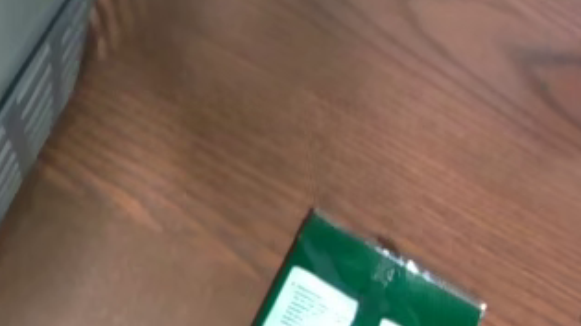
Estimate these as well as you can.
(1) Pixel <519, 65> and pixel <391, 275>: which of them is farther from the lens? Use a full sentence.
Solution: Comparing pixel <391, 275> and pixel <519, 65>, the more distant object is pixel <519, 65>.
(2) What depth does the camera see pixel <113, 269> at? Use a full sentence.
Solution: The depth of pixel <113, 269> is 38.2 centimeters.
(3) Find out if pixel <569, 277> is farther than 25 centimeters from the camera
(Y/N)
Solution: Y
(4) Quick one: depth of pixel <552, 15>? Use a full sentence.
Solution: The estimated depth of pixel <552, 15> from the camera is 53.8 centimeters.
